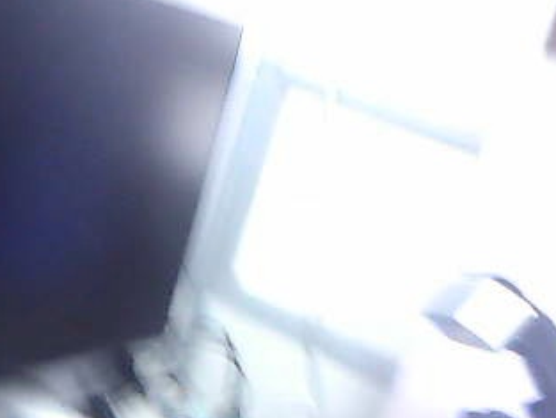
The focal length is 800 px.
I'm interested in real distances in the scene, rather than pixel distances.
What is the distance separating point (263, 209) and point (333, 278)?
120mm

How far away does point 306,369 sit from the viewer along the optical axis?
0.93m

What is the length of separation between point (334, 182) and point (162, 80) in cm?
33.8

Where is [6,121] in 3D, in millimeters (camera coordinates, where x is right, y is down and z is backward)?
(-171, -55, -514)

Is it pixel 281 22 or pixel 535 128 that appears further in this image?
pixel 281 22

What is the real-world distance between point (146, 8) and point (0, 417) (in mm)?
368

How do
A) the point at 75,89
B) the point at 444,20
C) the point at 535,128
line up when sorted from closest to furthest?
the point at 75,89, the point at 535,128, the point at 444,20

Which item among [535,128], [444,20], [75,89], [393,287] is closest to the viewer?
[75,89]

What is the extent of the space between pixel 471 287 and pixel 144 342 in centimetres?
44.0

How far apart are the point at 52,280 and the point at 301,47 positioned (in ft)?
1.58

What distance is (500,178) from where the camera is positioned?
2.295 feet

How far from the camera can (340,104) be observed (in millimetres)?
898

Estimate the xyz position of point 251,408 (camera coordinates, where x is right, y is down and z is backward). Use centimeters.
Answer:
(-3.0, 22.4, -89.6)

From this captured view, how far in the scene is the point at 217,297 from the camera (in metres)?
0.99

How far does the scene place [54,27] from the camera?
1.691ft

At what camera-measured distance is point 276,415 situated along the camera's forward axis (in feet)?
2.94

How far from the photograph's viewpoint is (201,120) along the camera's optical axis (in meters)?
0.68

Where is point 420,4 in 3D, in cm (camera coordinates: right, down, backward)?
(21.0, -30.1, -121.3)

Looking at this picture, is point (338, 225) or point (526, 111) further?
point (338, 225)

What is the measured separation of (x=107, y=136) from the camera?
1.940ft

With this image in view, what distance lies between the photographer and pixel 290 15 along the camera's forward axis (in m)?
0.94

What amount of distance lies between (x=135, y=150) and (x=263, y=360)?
40.8 centimetres

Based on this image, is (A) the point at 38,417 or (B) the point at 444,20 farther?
(B) the point at 444,20
